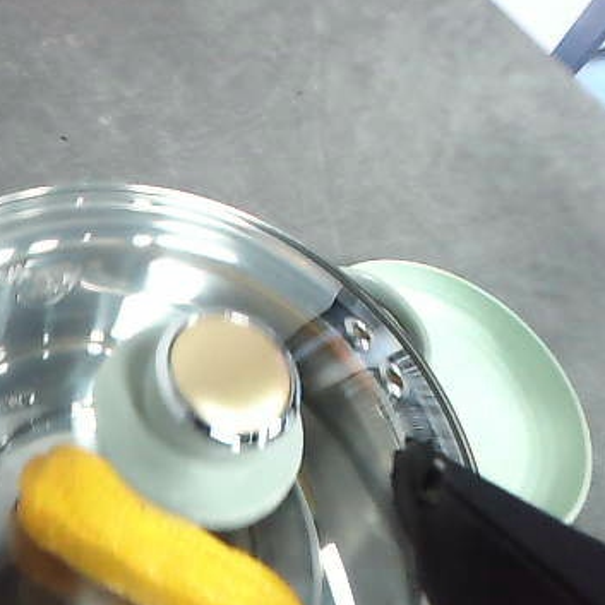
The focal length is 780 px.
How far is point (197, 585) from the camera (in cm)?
28.4
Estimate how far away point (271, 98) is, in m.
0.66
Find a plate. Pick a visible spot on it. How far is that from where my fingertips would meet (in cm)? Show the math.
Where the fingertips would meet: at (192, 466), depth ≈ 13.3 cm
Plate: at (506, 384), depth ≈ 54.4 cm
Ahead = object depth − fingertip depth = 54.4 − 13.3 = 41.1 cm
Right of the fingertips ≈ 21.9 cm
Down from the fingertips ≈ 2.6 cm
Straight-line distance = √(ahead² + right² + down²) = √(41.1² + 21.9² + 2.6²) = 46.6 cm
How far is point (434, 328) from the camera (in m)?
0.55
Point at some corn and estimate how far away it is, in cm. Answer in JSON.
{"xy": [148, 556], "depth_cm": 28.2}
